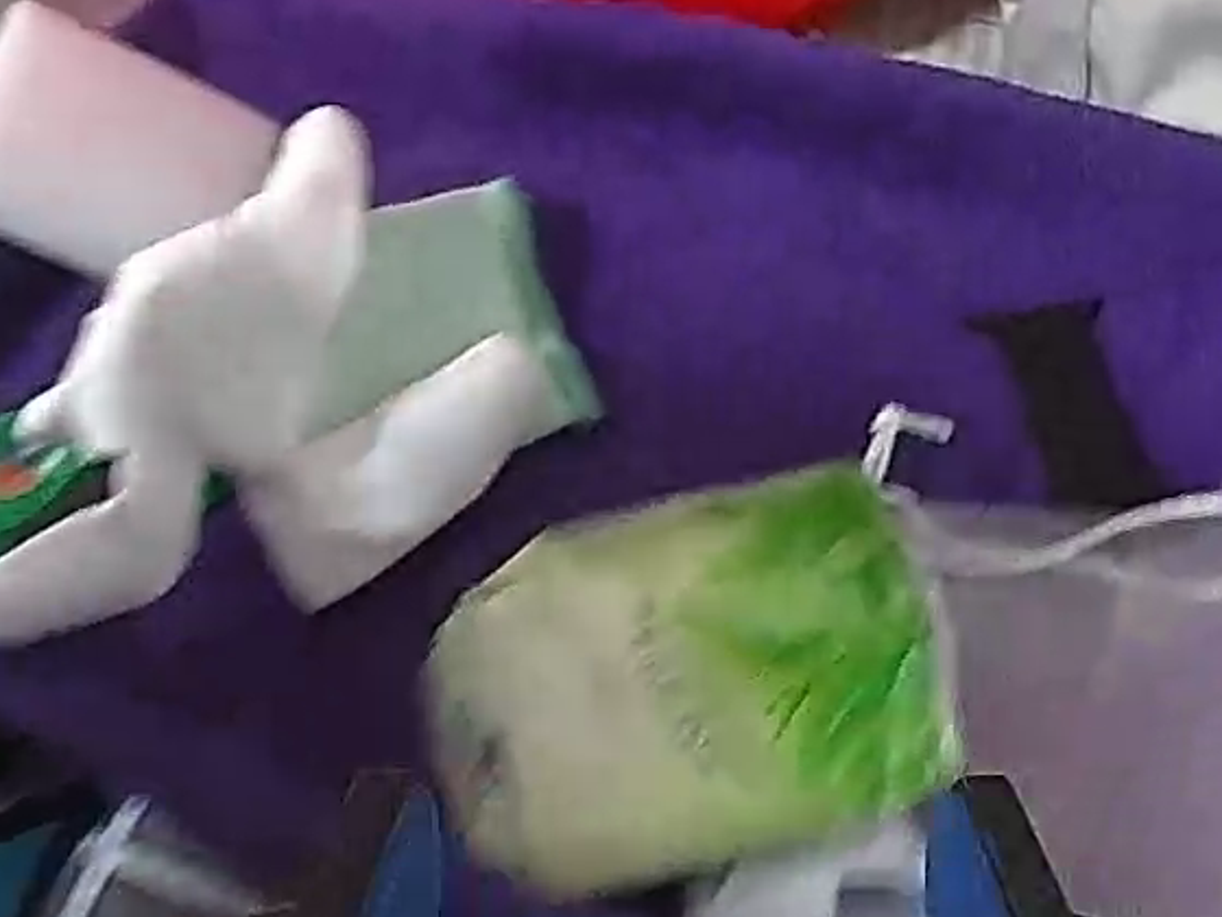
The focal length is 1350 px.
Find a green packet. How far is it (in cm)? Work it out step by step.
Position in the image: (697, 680)
Opposite edges: (434, 751), (934, 618)
Size in pixels = sqrt((934 - 434)**2 + (751 - 618)**2) = 517 px
Actual size ~ 8.3 cm
Distance from the camera = focal length * actual size / size in pixels = 1350 * 8.3 / 517 = 21.7 cm
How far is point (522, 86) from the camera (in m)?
0.340
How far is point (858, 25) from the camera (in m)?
0.371
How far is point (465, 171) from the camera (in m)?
0.342
